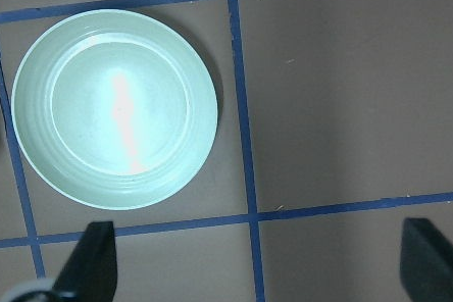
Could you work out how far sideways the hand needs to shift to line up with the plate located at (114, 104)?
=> Best guess: 12.7 cm to the left.
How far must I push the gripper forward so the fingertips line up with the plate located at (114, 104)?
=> Approximately 31.8 cm.
